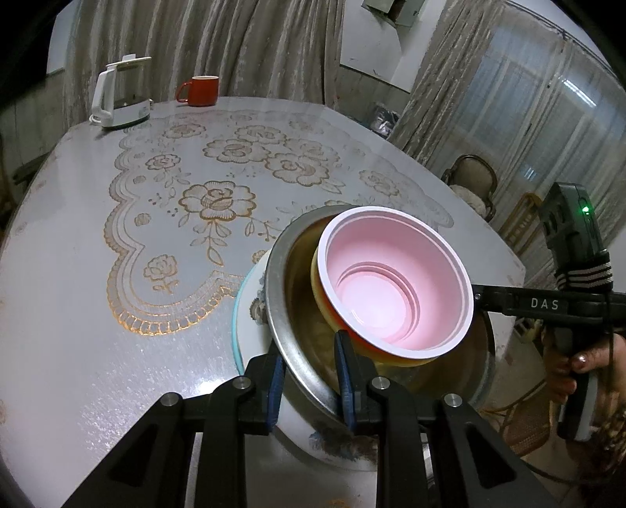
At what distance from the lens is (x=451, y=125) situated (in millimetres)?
1810

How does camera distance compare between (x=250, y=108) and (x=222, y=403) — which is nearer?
(x=222, y=403)

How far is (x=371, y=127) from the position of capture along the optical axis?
2.37 meters

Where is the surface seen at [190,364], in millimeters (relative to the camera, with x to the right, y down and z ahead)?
(-84, 64, 144)

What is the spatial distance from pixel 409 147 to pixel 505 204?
3.871 ft

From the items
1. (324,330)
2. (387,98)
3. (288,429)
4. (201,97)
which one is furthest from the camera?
(387,98)

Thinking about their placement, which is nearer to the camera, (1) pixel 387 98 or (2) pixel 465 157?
(2) pixel 465 157

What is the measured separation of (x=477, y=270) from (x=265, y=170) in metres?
0.39

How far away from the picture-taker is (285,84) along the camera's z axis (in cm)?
142.0

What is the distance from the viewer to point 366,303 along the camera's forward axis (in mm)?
180

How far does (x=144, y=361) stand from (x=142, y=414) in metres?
0.04

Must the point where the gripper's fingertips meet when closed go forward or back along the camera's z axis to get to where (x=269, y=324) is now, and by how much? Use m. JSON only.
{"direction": "back", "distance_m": 0.019}

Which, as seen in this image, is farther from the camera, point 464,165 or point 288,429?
point 464,165

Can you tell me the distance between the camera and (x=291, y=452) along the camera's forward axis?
0.13 meters

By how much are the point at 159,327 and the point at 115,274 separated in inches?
2.87

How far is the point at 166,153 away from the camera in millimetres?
303

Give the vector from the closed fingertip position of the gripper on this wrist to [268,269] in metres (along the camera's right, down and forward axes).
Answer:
(-0.023, -0.037, 0.001)

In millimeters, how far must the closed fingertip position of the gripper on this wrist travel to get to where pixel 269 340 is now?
26

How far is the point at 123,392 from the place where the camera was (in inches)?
4.39

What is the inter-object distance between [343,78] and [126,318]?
2709 mm

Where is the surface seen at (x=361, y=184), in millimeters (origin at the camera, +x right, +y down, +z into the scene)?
(87, -153, 389)

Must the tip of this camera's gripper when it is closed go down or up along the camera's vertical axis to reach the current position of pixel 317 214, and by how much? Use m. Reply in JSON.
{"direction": "up", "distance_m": 0.079}

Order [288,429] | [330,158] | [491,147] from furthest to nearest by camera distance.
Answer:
[491,147]
[330,158]
[288,429]

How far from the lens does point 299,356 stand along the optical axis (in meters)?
0.10

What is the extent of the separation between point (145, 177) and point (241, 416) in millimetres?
327

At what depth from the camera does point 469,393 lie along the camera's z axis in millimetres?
117

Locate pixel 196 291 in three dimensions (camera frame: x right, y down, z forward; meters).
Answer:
(-0.093, 0.015, 0.181)
